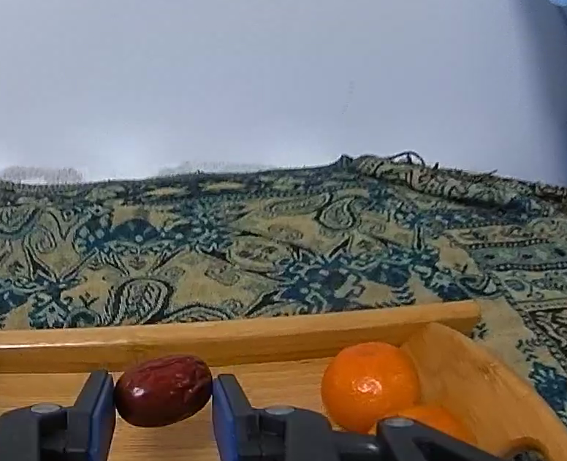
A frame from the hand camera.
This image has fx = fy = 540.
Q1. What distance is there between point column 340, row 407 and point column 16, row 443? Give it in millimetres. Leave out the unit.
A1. 138

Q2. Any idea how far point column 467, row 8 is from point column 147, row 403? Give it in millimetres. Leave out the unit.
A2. 546

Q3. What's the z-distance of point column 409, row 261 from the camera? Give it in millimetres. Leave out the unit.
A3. 341

